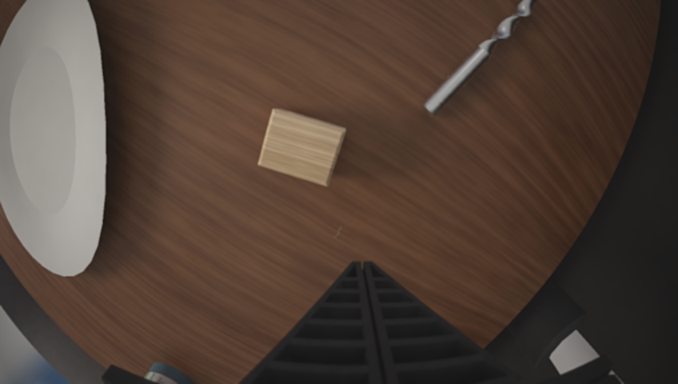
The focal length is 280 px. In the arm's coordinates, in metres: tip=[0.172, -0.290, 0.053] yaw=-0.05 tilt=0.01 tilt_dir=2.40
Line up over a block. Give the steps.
Block: at (301, 146)
Where the gripper would land: (357, 231)
Gap right in the image ≈ -0.028 m
Gap up in the image ≈ 0.050 m
Image right, in the arm's axes = (cos(yaw), sin(yaw)) = (cos(-0.05), sin(-0.05)) = (0.999, -0.050)
Image up, in the arm's axes = (-sin(yaw), cos(yaw)) = (0.050, 0.999)
Move = gap right * image right + gap up * image up = -0.028 * (0.999, -0.050) + 0.050 * (0.050, 0.999) = (-0.025, 0.051) m
Target = tip + move = (0.172, -0.290) + (-0.025, 0.051) = (0.147, -0.239) m
Distance to move = sqrt((-0.025)^2 + 0.051^2) = 0.057 m
Already lined up (within 0.02 m)? 0.057 >= 0.02, so no
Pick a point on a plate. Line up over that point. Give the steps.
Plate: at (55, 134)
Where the gripper would land: (357, 231)
Gap right in the image ≈ -0.244 m
Gap up in the image ≈ 0.068 m
Image right, in the arm's axes = (cos(yaw), sin(yaw)) = (cos(-0.05), sin(-0.05)) = (0.999, -0.050)
Image up, in the arm's axes = (-sin(yaw), cos(yaw)) = (0.050, 0.999)
Move = gap right * image right + gap up * image up = -0.244 * (0.999, -0.050) + 0.068 * (0.050, 0.999) = (-0.240, 0.080) m
Target = tip + move = (0.172, -0.290) + (-0.240, 0.080) = (-0.068, -0.210) m
Distance to move = sqrt((-0.240)^2 + 0.080^2) = 0.253 m
Already lined up (within 0.02 m)? 0.253 >= 0.02, so no
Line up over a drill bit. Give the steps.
Drill bit: at (474, 62)
Where the gripper would land: (357, 231)
Gap right in the image ≈ 0.058 m
Gap up in the image ≈ 0.097 m
Image right, in the arm's axes = (cos(yaw), sin(yaw)) = (cos(-0.05), sin(-0.05)) = (0.999, -0.050)
Image up, in the arm's axes = (-sin(yaw), cos(yaw)) = (0.050, 0.999)
Move = gap right * image right + gap up * image up = 0.058 * (0.999, -0.050) + 0.097 * (0.050, 0.999) = (0.063, 0.094) m
Target = tip + move = (0.172, -0.290) + (0.063, 0.094) = (0.235, -0.196) m
Distance to move = sqrt(0.063^2 + 0.094^2) = 0.113 m
Already lined up (within 0.02 m)? 0.113 >= 0.02, so no
